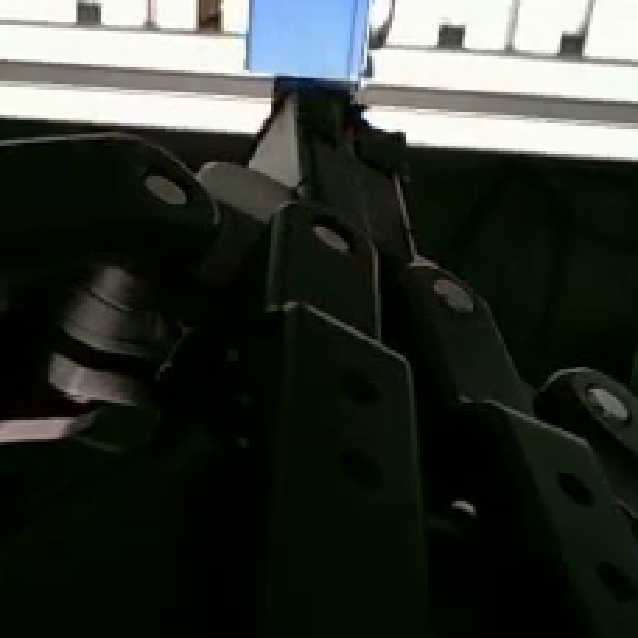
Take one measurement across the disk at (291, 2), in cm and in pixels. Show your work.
Real size: about 2.1 cm
Edge pixels: (249, 0), (369, 8)
Size in pixels = sqrt((369 - 249)^2 + (8 - 0)^2) = 120 px
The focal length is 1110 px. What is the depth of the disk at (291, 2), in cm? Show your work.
Distance from the camera = focal length * real size / size in pixels = 1110 * 2.1 / 120 = 19.4 cm
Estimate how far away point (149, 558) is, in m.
0.078
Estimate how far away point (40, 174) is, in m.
0.107
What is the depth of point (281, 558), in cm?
7.2
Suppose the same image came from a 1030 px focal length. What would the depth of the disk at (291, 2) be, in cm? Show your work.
Distance from the camera = focal length * real size / size in pixels = 1030 * 2.1 / 120 = 18.0 cm
